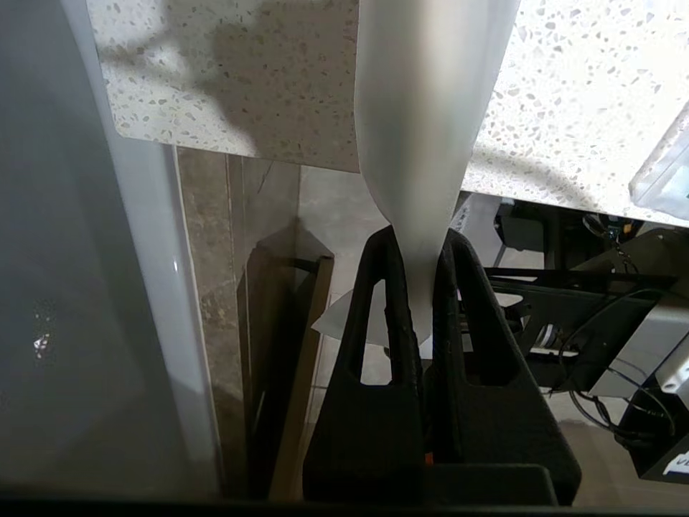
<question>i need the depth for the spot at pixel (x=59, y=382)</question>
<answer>118.4 cm</answer>
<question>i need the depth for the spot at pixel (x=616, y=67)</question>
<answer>22.0 cm</answer>
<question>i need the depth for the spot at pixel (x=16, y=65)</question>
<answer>84.8 cm</answer>
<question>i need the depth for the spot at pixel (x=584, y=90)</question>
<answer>22.9 cm</answer>
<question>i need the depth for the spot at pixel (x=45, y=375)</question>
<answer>118.2 cm</answer>
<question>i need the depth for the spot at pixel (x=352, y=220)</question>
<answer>126.1 cm</answer>
